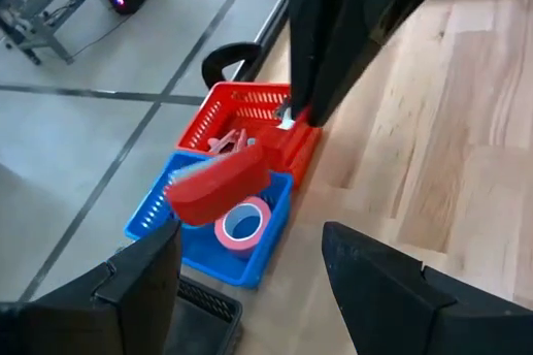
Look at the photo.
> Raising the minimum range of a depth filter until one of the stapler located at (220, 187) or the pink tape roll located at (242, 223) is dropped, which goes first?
the stapler
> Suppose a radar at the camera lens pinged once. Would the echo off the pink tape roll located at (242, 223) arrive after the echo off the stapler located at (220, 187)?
yes
